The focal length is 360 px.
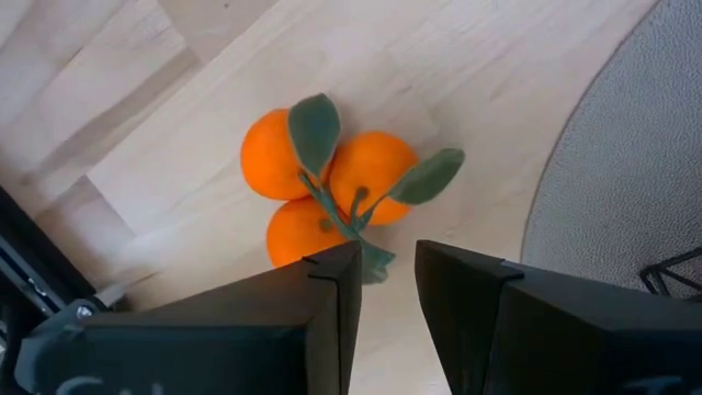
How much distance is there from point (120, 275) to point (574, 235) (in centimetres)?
27.5

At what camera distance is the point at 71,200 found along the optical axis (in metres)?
0.22

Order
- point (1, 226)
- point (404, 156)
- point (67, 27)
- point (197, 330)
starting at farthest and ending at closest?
1. point (1, 226)
2. point (67, 27)
3. point (404, 156)
4. point (197, 330)

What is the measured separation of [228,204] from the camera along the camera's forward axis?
8.03 inches

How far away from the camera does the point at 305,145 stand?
0.14m

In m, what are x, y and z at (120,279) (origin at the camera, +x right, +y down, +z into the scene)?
(-0.156, 0.052, 0.235)

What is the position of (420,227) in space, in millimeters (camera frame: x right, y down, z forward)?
(36, 15, 192)

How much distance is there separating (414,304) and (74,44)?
234 millimetres

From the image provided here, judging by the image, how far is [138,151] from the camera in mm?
201

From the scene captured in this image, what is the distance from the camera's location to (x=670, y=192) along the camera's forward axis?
0.17 m

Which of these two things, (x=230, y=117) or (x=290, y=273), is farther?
(x=230, y=117)

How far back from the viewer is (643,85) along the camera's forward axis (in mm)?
154

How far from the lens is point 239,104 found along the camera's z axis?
0.602ft

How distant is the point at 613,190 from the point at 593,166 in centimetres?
1.6

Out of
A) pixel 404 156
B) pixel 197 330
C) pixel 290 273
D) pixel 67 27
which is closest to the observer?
pixel 197 330

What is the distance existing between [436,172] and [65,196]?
225 mm

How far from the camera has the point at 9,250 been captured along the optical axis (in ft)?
0.71

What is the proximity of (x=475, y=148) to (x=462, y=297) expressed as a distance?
117mm

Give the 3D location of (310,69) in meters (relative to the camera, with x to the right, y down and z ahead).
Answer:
(-0.021, -0.064, 0.173)

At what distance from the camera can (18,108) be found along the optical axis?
0.667ft

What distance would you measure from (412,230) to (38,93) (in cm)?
22.3

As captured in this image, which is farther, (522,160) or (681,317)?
(522,160)

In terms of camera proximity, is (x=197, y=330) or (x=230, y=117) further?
(x=230, y=117)
